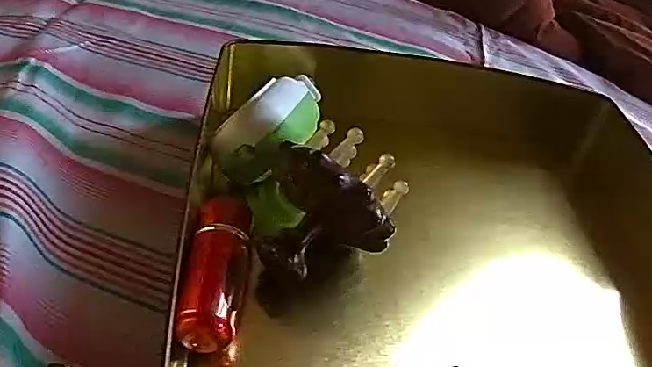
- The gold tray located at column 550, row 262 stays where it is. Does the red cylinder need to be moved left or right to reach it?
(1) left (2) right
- 2
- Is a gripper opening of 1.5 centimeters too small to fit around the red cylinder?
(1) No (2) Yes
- 2
